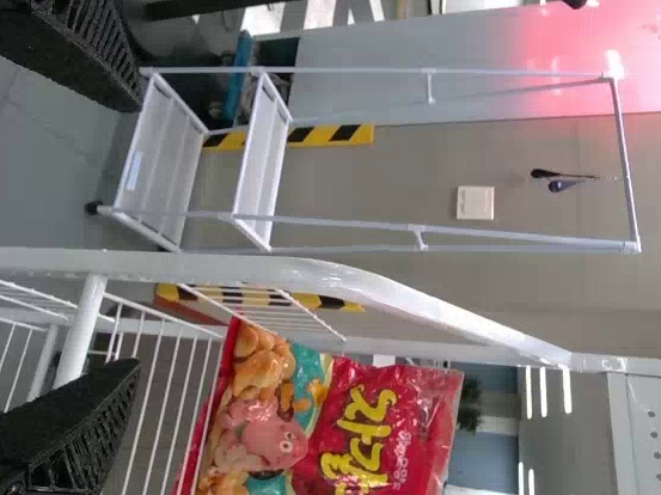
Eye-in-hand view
### Need the farther of the bag at pixel (332, 431) and the spot at pixel (326, 63) from the camera.
the spot at pixel (326, 63)

### how about the spot at pixel (365, 286), is it farther than 0.2 m from the camera
yes

### how much further back is the spot at pixel (165, 309) compared to the spot at pixel (115, 151)
Round it.
roughly 0.3 m

### What depth does the camera see the spot at pixel (416, 378) at? Round it.
roughly 0.4 m

### Please report the distance between the lens and the spot at pixel (196, 93). Round it.
roughly 2.0 m

### What's the z-distance of the spot at pixel (637, 251) from the camera? Round it.
roughly 1.2 m

### Let me check the distance from the bag at pixel (332, 431) to the spot at pixel (115, 151). Round it.
roughly 1.4 m

